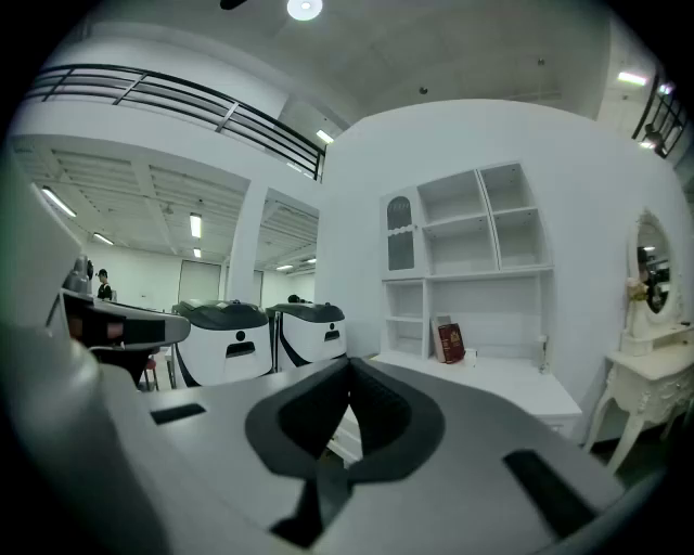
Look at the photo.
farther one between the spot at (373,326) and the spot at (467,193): the spot at (373,326)
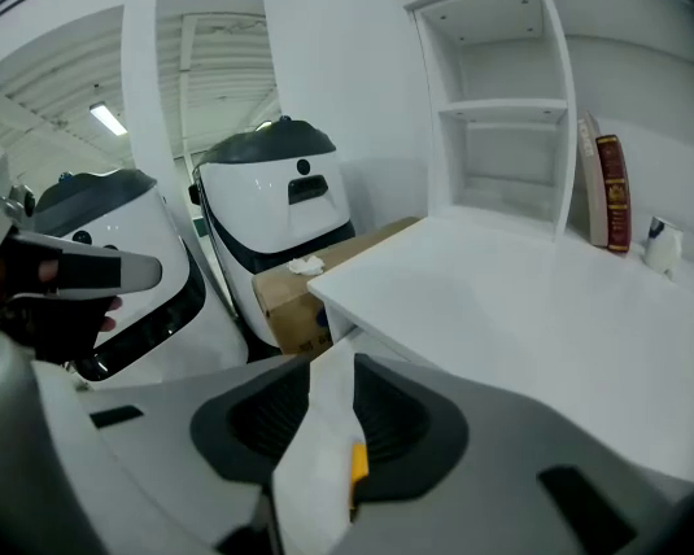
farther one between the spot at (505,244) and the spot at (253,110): the spot at (253,110)
